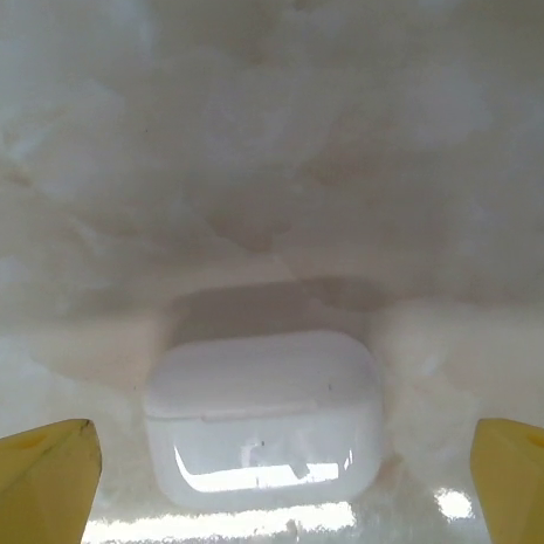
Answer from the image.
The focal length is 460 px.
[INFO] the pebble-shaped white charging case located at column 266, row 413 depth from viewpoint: 11 cm
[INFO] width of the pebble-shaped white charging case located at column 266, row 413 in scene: 6 cm
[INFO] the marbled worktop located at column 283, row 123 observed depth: 12 cm
